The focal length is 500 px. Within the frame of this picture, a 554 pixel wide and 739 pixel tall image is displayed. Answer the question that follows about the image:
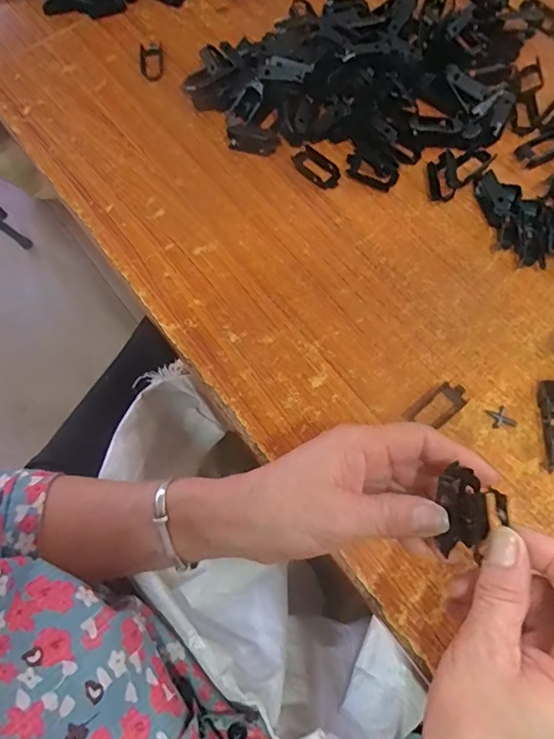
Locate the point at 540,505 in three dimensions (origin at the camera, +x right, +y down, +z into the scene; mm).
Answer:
(185, 95, 353)

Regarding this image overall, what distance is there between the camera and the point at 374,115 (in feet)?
1.553

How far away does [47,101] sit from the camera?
52.9 cm

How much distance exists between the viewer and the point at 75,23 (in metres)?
0.570

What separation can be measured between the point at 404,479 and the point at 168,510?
0.452 feet

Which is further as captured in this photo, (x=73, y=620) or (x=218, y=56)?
(x=218, y=56)

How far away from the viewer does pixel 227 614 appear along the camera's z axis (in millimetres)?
402

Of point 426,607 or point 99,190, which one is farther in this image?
point 99,190

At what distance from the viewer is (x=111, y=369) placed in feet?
1.782

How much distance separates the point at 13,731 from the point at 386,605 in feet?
0.722

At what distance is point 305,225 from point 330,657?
37.2cm

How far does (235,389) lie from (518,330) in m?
0.232

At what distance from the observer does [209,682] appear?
0.329 m

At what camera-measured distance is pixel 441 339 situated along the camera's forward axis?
403 mm

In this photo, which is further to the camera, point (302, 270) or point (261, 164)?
point (261, 164)

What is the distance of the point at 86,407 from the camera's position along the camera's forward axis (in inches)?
21.05

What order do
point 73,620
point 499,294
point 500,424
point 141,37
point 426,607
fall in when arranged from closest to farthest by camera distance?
point 73,620
point 426,607
point 500,424
point 499,294
point 141,37

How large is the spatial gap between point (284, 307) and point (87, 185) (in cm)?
22.9

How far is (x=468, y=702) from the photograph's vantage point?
0.219 m

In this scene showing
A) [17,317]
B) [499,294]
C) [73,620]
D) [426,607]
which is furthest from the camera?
[17,317]

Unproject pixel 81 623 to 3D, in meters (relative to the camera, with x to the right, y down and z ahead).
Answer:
(-0.097, 0.127, 0.251)

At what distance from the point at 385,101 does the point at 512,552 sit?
1.404ft

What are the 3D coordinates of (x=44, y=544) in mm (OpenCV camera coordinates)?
(-134, 101, 289)
